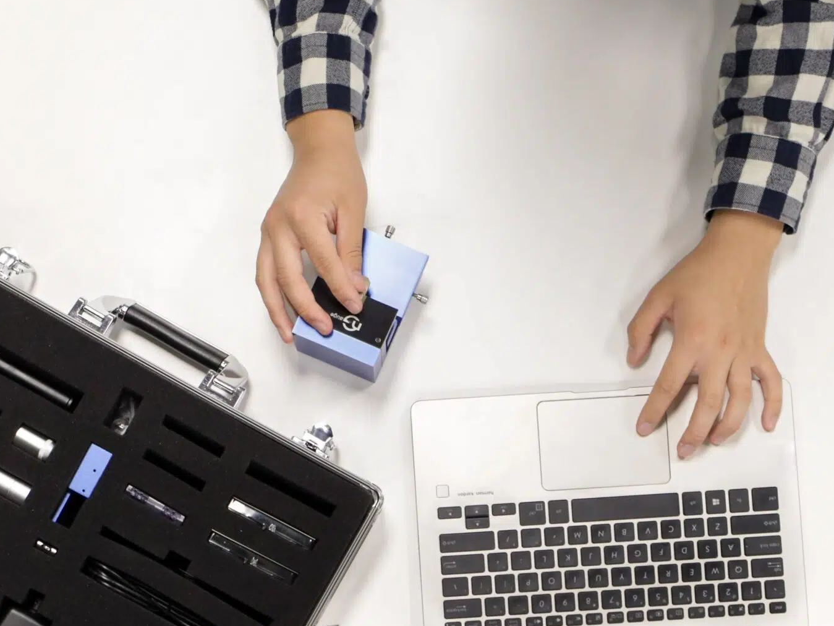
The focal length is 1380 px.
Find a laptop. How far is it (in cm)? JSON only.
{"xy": [612, 576], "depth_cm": 107.0}
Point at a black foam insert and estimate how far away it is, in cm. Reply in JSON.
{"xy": [14, 552], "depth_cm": 104.6}
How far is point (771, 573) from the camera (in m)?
1.068
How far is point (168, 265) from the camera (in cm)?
113.3
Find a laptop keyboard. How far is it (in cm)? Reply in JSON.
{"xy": [611, 560], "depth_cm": 107.1}
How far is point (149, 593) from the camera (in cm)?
105.1
